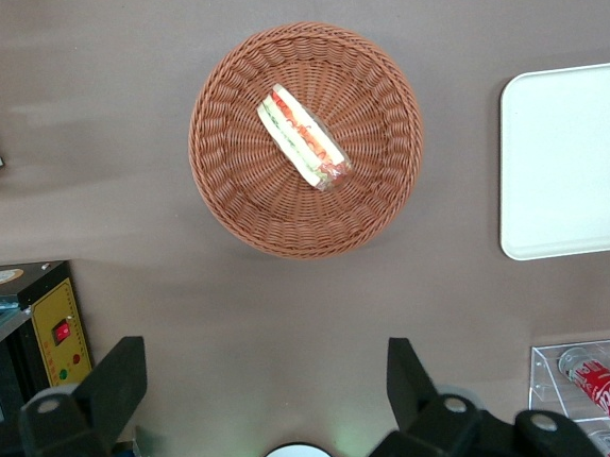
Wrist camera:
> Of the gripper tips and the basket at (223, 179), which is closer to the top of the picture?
the basket at (223, 179)
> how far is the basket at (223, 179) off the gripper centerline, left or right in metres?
0.089 left
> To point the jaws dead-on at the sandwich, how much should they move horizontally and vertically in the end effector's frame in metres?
0.016 right / 0.088 up
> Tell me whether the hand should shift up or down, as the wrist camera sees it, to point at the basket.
up
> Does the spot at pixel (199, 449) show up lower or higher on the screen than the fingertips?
lower
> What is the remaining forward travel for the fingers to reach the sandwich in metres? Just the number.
0.326
